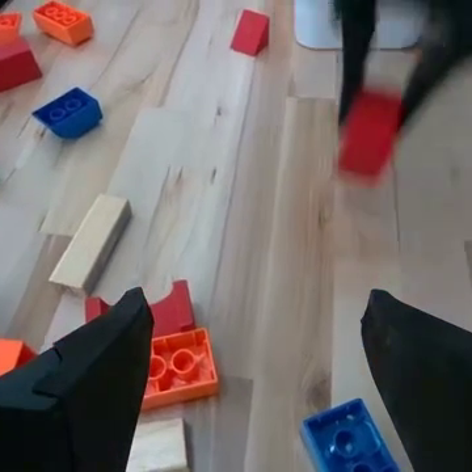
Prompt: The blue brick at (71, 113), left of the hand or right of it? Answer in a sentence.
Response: Relative to the end effector, the blue brick at (71, 113) falls on the left.

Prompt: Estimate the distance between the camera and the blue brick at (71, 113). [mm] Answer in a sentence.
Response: Judging by eye, the blue brick at (71, 113) is 360 millimetres from the camera.

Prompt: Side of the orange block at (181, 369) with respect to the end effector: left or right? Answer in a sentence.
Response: For alignment with the orange block at (181, 369), the direction of travel is left.

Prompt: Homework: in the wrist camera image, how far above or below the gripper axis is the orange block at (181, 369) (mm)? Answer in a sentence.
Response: Relative to where the jaws point in the wrist view, the orange block at (181, 369) is 93 millimetres down.

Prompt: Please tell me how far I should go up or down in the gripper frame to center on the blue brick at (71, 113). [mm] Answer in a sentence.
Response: In the wrist camera image, the vertical offset of the blue brick at (71, 113) from the gripper's pointing line is 34 millimetres up.

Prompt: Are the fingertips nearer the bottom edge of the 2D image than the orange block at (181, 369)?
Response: No.

